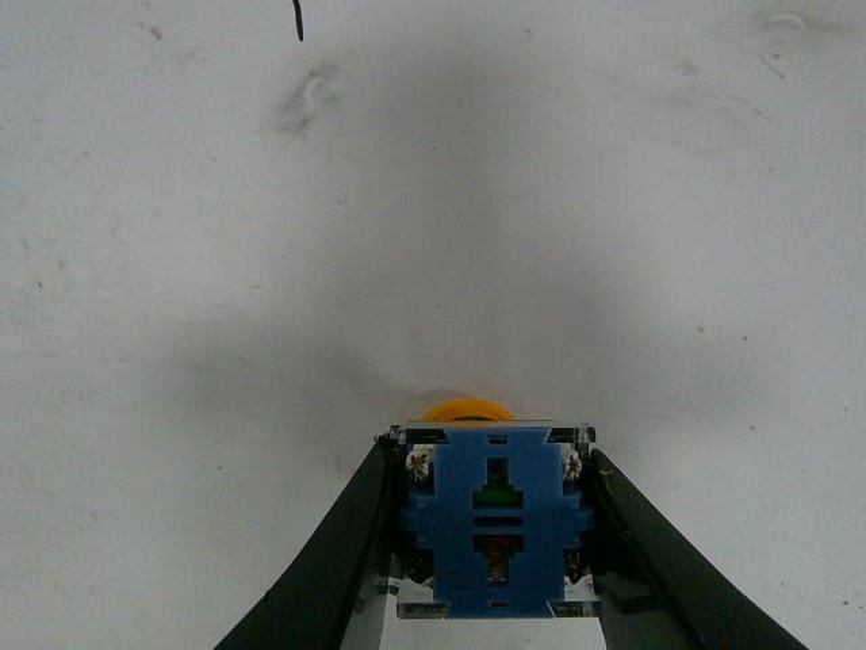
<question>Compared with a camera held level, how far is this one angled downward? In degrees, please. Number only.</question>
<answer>79</answer>
